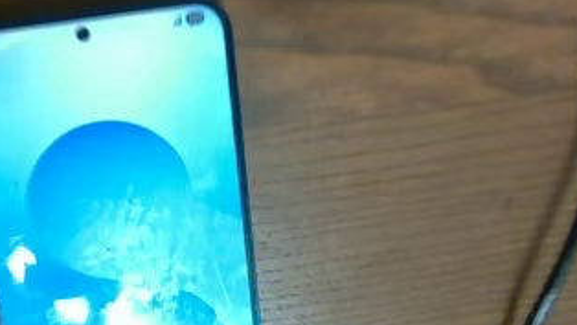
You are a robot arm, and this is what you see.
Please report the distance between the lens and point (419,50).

18.5 cm

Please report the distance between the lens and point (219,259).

16.8 cm

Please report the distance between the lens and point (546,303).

22.4 cm

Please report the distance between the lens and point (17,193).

14.3 cm

